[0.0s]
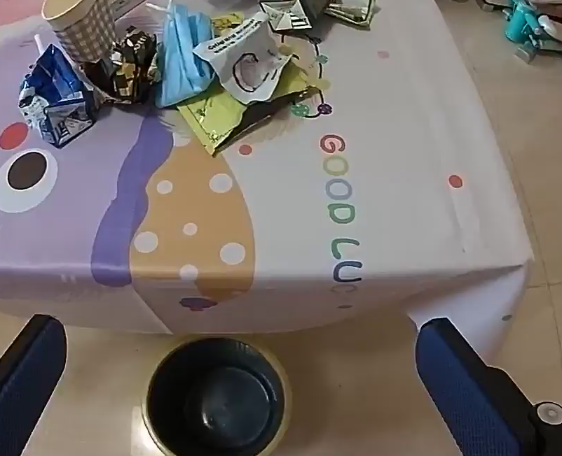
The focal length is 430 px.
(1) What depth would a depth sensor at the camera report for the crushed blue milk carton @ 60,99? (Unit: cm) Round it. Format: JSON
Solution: {"value_cm": 35}
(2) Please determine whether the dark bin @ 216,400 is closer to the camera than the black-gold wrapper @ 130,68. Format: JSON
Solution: {"value": false}
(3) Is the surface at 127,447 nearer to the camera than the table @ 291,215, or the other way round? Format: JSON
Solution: {"value": "table @ 291,215"}
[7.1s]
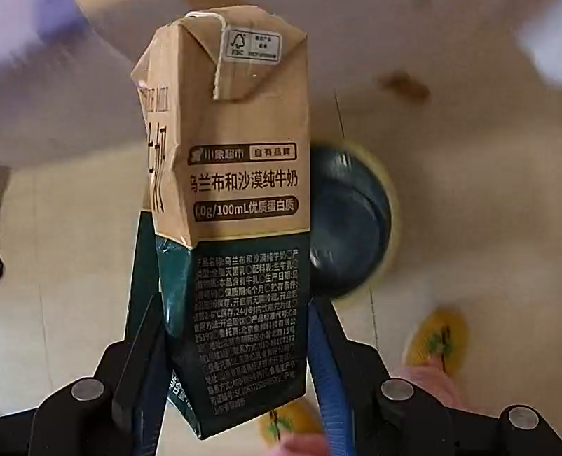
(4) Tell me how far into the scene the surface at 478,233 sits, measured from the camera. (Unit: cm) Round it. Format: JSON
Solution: {"value_cm": 72}
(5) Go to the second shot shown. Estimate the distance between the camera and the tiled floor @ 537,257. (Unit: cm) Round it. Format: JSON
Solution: {"value_cm": 69}
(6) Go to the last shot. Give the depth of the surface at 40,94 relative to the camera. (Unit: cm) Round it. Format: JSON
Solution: {"value_cm": 21}
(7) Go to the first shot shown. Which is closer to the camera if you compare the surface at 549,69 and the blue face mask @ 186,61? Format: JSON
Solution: {"value": "blue face mask @ 186,61"}
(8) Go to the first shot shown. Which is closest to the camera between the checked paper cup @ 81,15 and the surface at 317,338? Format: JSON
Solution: {"value": "checked paper cup @ 81,15"}
